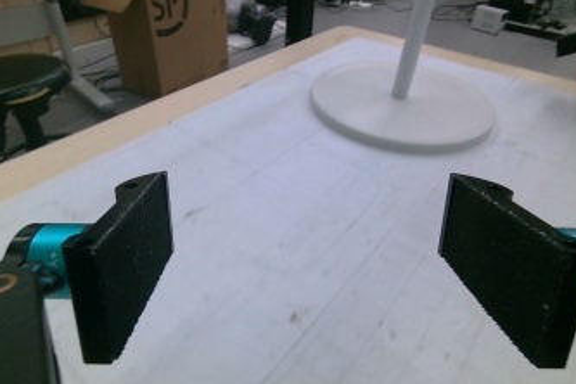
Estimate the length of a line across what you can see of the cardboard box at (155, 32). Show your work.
Real size ≈ 55.7 cm
Endpoints: (114, 35), (226, 27)
Size in pixels = √((226 − 114)² + (35 − 27)²) = 112 px
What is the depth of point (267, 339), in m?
0.218
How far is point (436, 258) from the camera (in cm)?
26.7
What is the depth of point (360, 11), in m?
3.182
